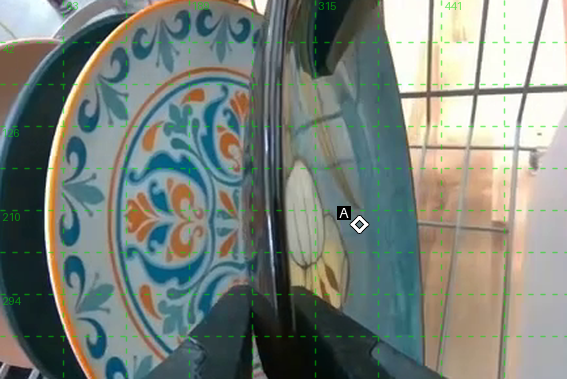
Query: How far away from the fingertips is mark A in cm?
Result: About 8.2cm.
